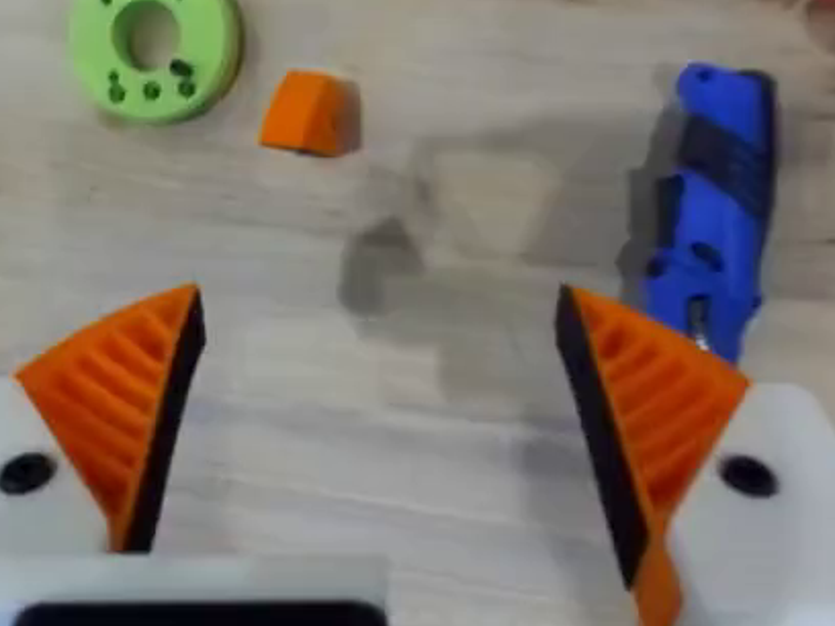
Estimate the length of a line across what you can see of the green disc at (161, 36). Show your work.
Real size ≈ 9.0 cm
Endpoints: (70, 36), (240, 36)
Apparent size = 240 - 70 = 170 px
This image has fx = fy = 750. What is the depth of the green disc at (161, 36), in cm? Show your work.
Distance from the camera = focal length * real size / apparent size = 750 * 9.0 / 170 = 39.7 cm
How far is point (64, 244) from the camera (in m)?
0.425
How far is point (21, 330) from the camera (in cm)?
43.5
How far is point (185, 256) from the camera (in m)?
0.418
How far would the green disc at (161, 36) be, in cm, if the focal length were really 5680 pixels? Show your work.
Distance from the camera = focal length * real size / apparent size = 5680 * 9.0 / 170 = 300.7 cm
